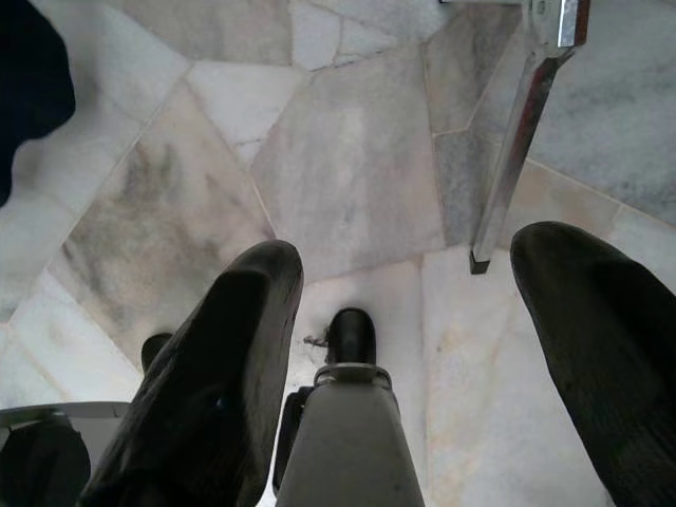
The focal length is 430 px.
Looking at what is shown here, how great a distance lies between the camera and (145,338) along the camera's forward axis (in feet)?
2.183

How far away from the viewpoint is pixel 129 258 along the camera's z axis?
2.194 ft

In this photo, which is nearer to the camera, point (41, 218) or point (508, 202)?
point (508, 202)

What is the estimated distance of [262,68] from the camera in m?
0.663

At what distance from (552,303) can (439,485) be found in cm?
67.2

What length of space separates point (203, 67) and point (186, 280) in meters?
0.336

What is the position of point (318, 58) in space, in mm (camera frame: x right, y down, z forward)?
(-33, -291, 658)

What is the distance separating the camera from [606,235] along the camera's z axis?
2.080 ft

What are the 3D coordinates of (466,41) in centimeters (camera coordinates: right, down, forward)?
(19.1, -31.1, 64.5)

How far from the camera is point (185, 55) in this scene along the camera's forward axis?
2.202 ft

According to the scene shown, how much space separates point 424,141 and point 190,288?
42.5 centimetres

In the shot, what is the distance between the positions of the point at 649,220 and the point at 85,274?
2.849ft

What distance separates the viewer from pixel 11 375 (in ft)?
2.223

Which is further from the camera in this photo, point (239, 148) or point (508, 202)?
point (239, 148)

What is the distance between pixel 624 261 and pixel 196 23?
2.448 feet

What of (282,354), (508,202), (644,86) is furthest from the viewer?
(644,86)

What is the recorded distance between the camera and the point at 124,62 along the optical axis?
67.7 centimetres

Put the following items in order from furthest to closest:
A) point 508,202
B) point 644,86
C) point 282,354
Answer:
1. point 644,86
2. point 508,202
3. point 282,354

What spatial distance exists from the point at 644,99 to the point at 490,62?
0.235m

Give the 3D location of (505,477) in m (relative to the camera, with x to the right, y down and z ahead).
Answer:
(0.250, 0.350, 0.642)

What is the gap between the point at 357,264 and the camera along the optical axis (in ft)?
2.137

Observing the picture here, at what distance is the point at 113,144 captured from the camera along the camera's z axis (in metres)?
0.674
